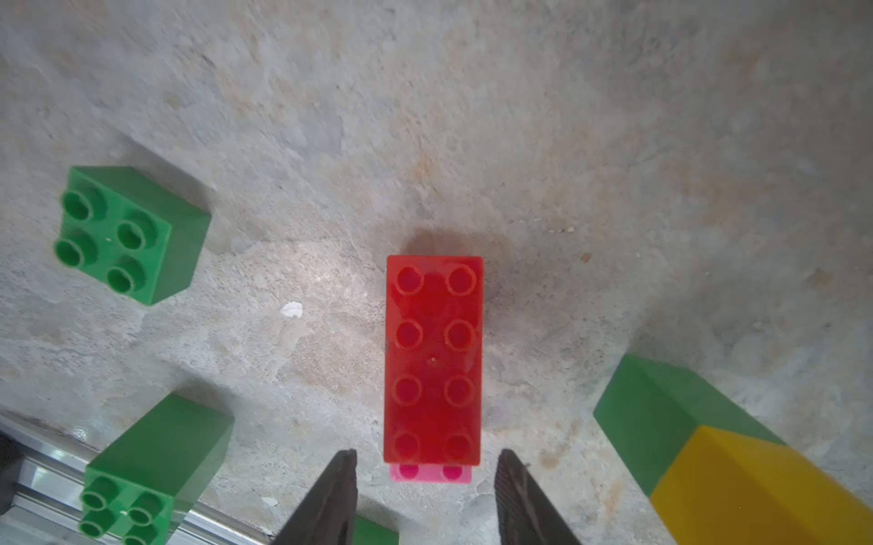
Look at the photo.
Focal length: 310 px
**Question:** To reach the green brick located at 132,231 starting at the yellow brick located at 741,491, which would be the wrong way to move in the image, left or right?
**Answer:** right

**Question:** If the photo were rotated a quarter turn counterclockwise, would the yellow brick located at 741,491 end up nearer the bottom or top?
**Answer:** top

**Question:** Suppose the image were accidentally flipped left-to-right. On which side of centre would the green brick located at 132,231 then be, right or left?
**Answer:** right

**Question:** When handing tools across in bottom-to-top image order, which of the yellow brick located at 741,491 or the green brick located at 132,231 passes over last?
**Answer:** the green brick

